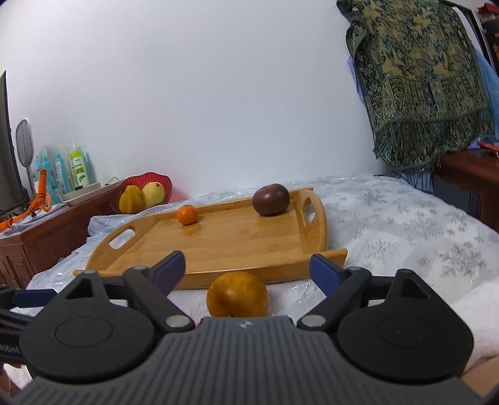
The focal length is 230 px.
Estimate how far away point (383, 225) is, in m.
0.288
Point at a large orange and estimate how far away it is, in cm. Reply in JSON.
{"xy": [236, 294], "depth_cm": 17.0}
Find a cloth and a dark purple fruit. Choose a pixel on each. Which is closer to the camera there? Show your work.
Cloth: pixel (427, 103), depth ≈ 53.0 cm
Dark purple fruit: pixel (271, 200), depth ≈ 37.9 cm
Comparison: 37.9 < 53.0
Answer: dark purple fruit
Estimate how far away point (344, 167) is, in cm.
74.5
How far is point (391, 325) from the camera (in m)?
0.049
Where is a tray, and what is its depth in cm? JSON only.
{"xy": [229, 238], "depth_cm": 34.4}
